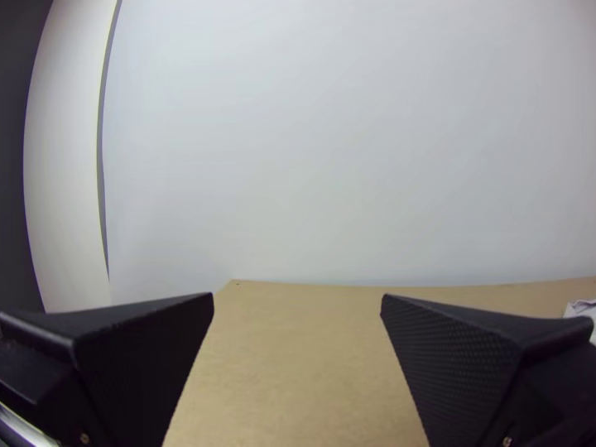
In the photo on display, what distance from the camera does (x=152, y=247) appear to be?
645mm

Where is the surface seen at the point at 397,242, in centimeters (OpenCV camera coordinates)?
(20.1, 3.7, 55.3)

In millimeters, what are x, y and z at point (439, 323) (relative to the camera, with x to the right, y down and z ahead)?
(39, 27, 68)

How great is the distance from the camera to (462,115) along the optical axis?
0.492 metres

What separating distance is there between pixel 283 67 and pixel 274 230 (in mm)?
347

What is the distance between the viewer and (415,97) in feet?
1.654

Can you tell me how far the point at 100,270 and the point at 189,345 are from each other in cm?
82.9

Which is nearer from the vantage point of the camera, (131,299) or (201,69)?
(201,69)

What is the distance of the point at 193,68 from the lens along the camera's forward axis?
56.7cm

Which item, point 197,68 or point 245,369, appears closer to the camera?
point 245,369

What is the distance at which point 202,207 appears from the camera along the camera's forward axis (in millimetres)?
607

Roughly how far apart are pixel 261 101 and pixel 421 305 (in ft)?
1.851

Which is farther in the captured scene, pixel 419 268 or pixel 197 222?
pixel 197 222

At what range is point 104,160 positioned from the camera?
0.641m

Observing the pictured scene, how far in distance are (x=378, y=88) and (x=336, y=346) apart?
1.563 ft

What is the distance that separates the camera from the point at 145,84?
59.3cm

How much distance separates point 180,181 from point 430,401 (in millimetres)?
639

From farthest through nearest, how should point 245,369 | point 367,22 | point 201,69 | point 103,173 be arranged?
point 103,173 > point 201,69 > point 367,22 > point 245,369

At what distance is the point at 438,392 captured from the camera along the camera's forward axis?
0.211 feet

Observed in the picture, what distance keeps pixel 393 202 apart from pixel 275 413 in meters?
0.438

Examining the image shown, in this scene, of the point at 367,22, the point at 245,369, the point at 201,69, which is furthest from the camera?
the point at 201,69

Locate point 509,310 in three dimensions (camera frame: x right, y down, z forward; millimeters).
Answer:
(373, 153, 385)

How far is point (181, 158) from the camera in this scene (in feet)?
1.970
